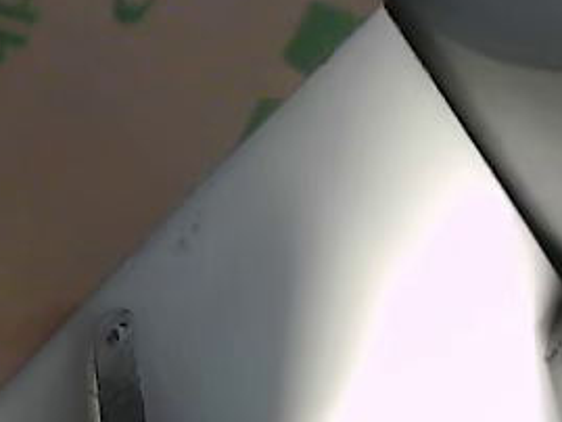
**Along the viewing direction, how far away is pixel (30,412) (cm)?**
11.3 centimetres.

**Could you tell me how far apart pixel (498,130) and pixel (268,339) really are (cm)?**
2.7 centimetres.

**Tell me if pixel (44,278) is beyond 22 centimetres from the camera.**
Nope.

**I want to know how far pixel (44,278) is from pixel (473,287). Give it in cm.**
4.7 centimetres.

